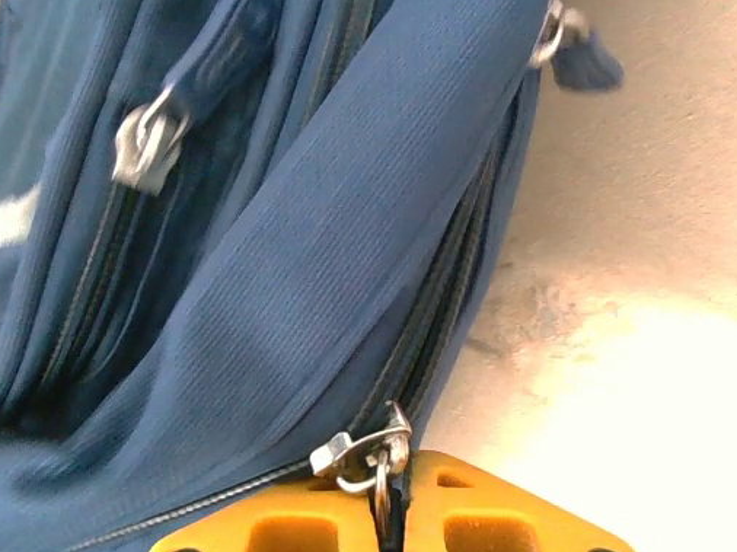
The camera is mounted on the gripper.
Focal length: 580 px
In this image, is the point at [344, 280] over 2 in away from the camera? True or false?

true

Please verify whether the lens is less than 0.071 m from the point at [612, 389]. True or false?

false

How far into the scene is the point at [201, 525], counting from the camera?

69 mm

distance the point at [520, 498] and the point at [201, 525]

40 mm

